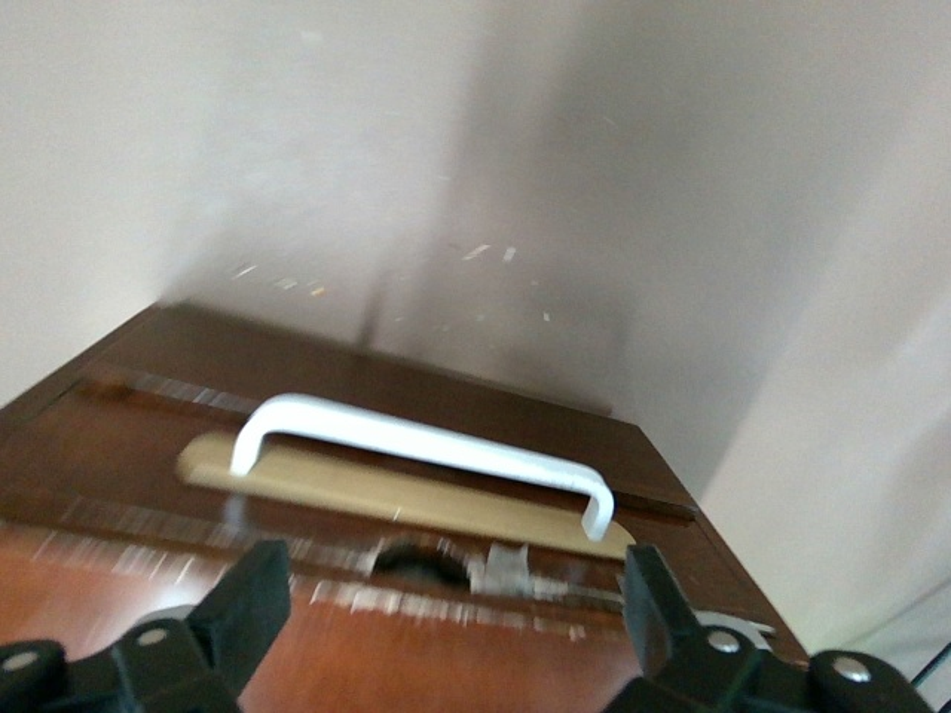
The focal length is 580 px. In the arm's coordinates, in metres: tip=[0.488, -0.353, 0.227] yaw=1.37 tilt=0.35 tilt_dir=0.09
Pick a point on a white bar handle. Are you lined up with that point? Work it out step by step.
White bar handle: pixel (424, 446)
Spot straight below the gripper: (434, 441)
Offset right in the picture ≈ -0.005 m
Offset up in the picture ≈ -0.002 m
Picture right, in the arm's axes = (cos(yaw), sin(yaw)) = (cos(1.37), sin(1.37)) = (0.199, 0.980)
Picture up, in the arm's axes = (-sin(yaw), cos(yaw)) = (-0.980, 0.199)
Move = offset right · picture right + offset up · picture up = -0.005 · (0.199, 0.980) + (-0.002) · (-0.980, 0.199) = (0.001, -0.005) m
Goal = tip + move = (0.488, -0.353) + (0.001, -0.005) = (0.489, -0.358) m
Length of the move = √(0.001² + (-0.005)²) = 0.005 m
Lined up (within 0.02 m)? 0.005 < 0.02, so yes
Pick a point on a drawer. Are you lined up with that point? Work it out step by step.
Drawer: pixel (387, 489)
Spot straight below the gripper: (434, 441)
Offset right in the picture ≈ -0.021 m
Offset up in the picture ≈ -0.021 m
Picture right, in the arm's axes = (cos(yaw), sin(yaw)) = (cos(1.37), sin(1.37)) = (0.199, 0.980)
Picture up, in the arm's axes = (-sin(yaw), cos(yaw)) = (-0.980, 0.199)
Move = offset right · picture right + offset up · picture up = -0.021 · (0.199, 0.980) + (-0.021) · (-0.980, 0.199) = (0.016, -0.025) m
Goal = tip + move = (0.488, -0.353) + (0.016, -0.025) = (0.504, -0.378) m
Length of the move = √(0.016² + (-0.025)²) = 0.030 m
Lined up (within 0.02 m)? 0.030 ≥ 0.02, so no
